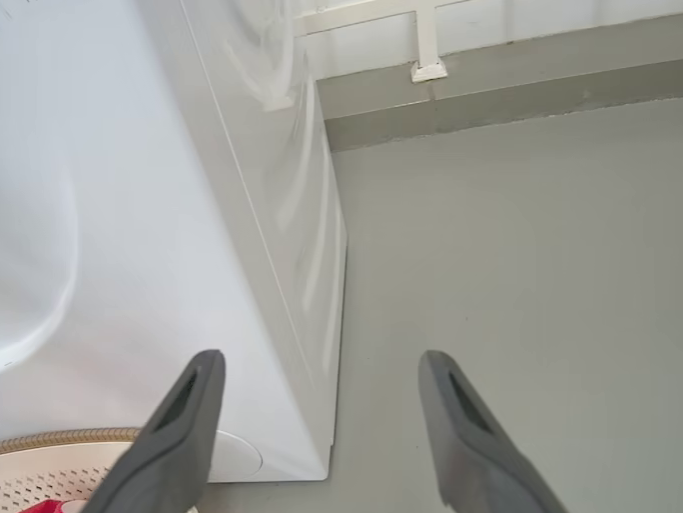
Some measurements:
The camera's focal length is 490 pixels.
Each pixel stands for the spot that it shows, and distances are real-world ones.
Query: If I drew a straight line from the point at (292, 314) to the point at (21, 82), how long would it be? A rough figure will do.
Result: ~10 inches.
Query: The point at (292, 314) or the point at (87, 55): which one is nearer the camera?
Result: The point at (87, 55).
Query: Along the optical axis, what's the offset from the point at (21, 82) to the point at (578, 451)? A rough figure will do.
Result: ~9 inches.
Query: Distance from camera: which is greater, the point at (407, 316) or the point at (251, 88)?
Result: The point at (407, 316).
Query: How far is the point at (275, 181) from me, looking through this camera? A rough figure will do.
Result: ~15 inches.
